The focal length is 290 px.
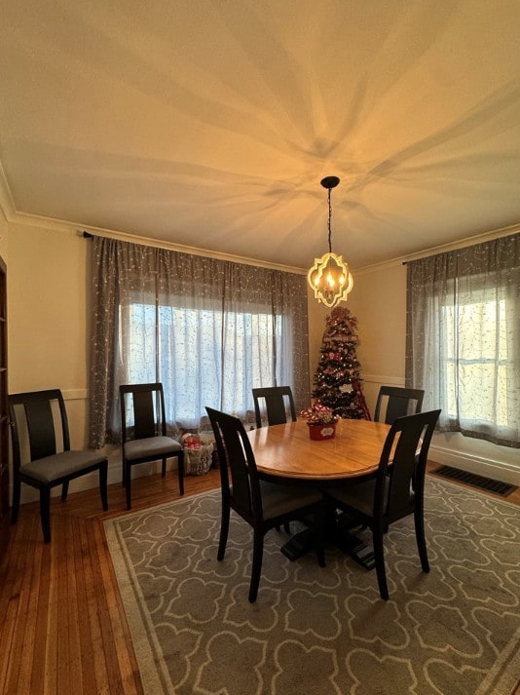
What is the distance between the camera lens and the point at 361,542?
2011 millimetres

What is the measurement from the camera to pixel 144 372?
328 centimetres

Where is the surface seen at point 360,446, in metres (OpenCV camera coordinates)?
(0.68, 0.67, 1.95)

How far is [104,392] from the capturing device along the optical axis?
303 centimetres

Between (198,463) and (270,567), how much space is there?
1.64m

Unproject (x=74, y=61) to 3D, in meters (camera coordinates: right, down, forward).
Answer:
(-0.80, -1.23, 1.30)

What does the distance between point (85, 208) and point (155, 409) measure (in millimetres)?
2053

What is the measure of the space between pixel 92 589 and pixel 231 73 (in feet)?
9.25

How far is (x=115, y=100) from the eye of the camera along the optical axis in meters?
1.50

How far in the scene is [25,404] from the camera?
2542 mm

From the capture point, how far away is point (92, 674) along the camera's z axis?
49.6 inches

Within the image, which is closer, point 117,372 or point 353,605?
point 353,605

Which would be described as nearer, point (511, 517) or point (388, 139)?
point (388, 139)

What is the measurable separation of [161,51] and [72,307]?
244 centimetres

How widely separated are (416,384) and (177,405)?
2990 mm

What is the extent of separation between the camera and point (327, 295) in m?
2.18

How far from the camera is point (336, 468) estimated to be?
1.60 m

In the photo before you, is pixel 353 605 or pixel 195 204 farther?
pixel 195 204

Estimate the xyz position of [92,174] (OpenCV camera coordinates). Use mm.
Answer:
(-1193, -1230, 2137)

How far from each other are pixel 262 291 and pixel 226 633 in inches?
136

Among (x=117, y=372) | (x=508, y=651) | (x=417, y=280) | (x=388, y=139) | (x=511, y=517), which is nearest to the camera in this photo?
(x=508, y=651)

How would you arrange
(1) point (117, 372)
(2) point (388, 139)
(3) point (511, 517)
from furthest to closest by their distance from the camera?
(1) point (117, 372)
(3) point (511, 517)
(2) point (388, 139)

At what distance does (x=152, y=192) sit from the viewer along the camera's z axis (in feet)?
7.77
